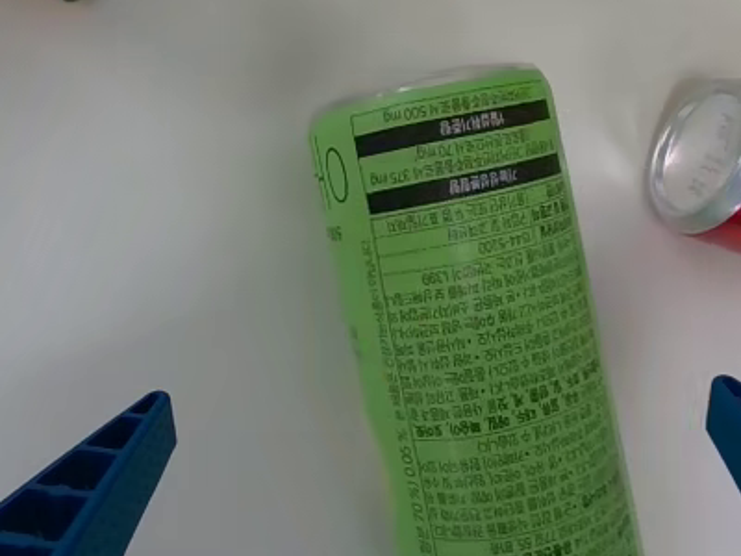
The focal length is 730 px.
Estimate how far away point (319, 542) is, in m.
0.207
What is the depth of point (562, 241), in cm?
16.9
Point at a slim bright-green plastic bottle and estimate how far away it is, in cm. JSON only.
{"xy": [491, 414], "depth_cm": 16.0}
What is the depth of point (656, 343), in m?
0.248
